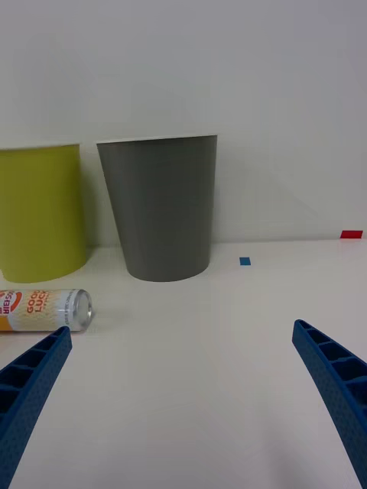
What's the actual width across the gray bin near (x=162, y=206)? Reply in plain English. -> Side to side, the width of the gray bin near (x=162, y=206) is about 169 mm.
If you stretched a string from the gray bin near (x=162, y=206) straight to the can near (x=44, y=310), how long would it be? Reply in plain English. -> Between the gray bin near (x=162, y=206) and the can near (x=44, y=310), the distance is 215 mm.
